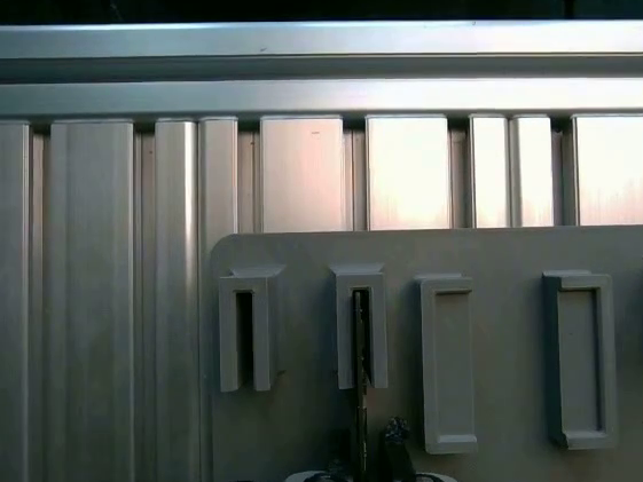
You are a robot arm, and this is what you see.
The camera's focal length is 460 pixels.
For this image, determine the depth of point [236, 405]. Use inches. 6.3 inches
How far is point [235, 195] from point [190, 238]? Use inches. 0.9 inches
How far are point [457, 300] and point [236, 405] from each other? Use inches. 3.4 inches
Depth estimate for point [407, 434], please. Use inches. 6.0 inches
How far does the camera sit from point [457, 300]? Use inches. 6.0 inches
